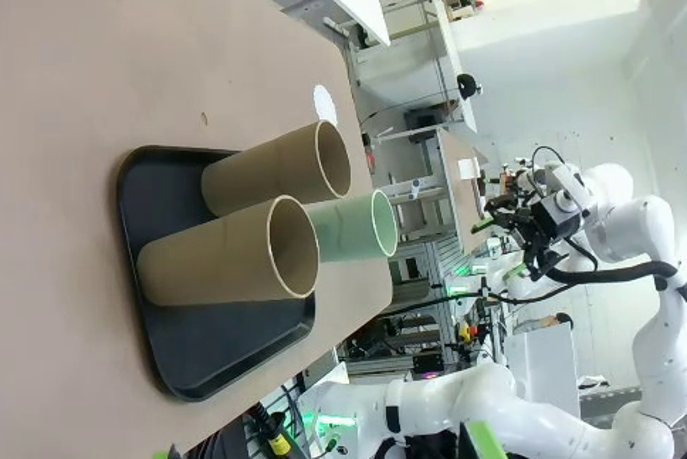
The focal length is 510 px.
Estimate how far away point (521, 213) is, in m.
0.793
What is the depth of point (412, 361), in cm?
282.1
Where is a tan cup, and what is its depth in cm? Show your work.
Position in the image: (303, 165)
Endpoints: (202, 185), (347, 156)
Size in the image = √((347 − 202)² + (185 − 156)²) = 148 px
True size ≈ 16.4 cm
Distance = focal length × true size / size in the image = 510 × 16.4 / 148 = 56.5 cm
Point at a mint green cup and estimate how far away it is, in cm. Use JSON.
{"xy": [354, 226], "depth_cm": 62.5}
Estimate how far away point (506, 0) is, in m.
3.286
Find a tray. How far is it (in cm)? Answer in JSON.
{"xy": [206, 346], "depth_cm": 52.6}
